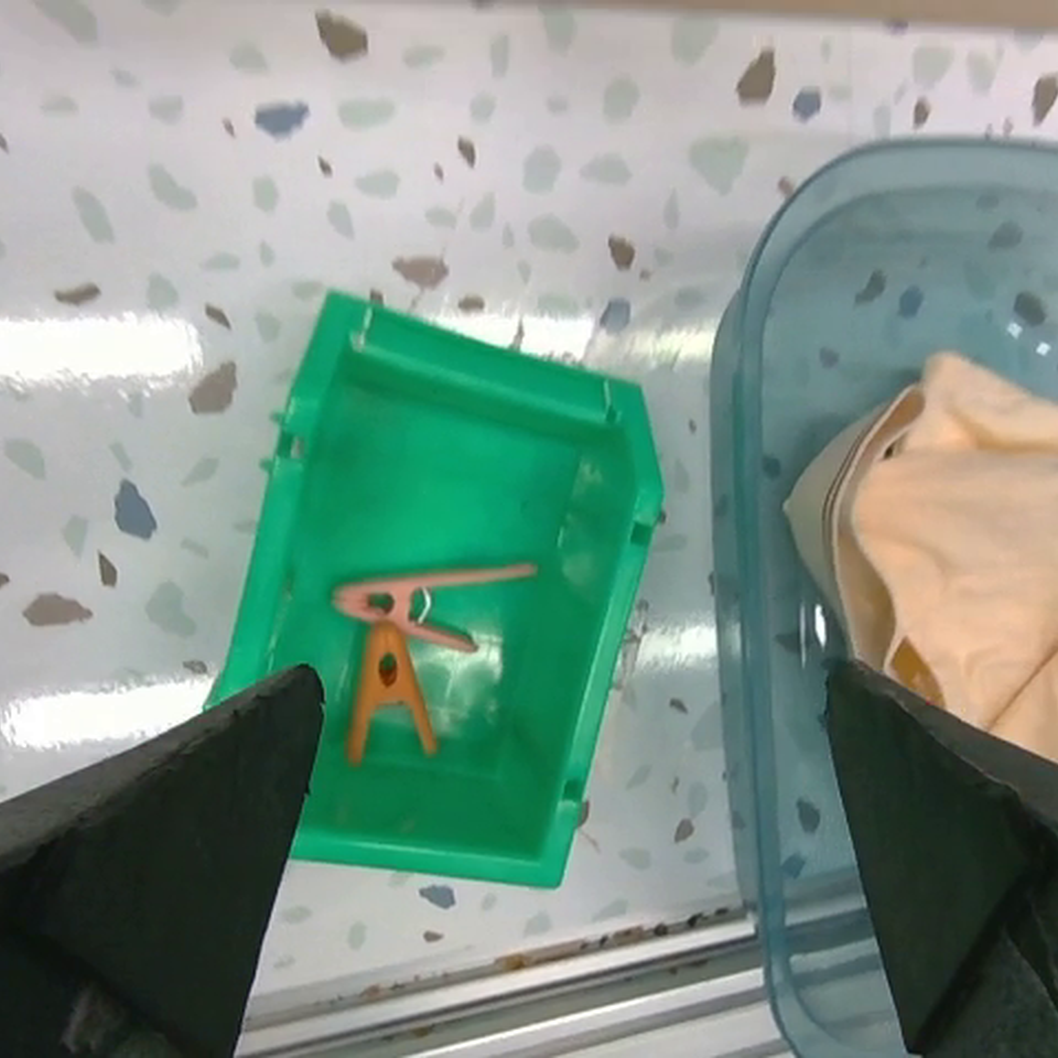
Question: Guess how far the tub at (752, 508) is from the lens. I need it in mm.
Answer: 285 millimetres

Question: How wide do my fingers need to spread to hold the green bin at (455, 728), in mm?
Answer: 119 millimetres

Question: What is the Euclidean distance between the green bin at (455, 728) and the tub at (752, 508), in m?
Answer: 0.154 metres

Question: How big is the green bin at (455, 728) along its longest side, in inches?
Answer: 7.1 inches

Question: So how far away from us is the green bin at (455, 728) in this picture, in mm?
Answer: 347 millimetres

